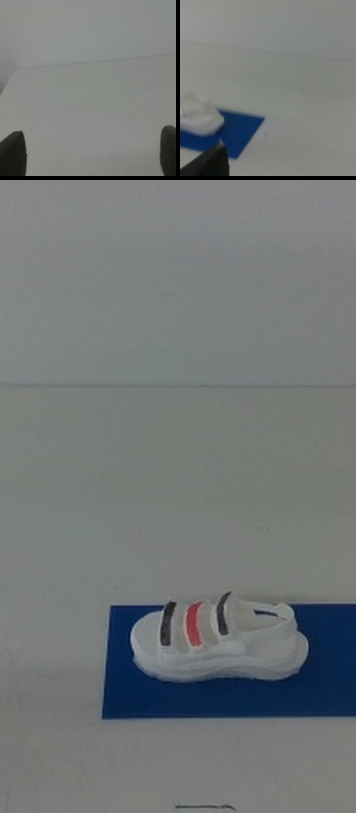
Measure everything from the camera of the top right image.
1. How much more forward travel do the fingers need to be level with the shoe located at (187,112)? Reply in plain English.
Ignoring sideways offset, the shoe located at (187,112) is ahead of the fingertips along the approach axis by 0.237 metres.
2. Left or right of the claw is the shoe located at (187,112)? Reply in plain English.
Relative to my fingers, the shoe located at (187,112) is on my left.
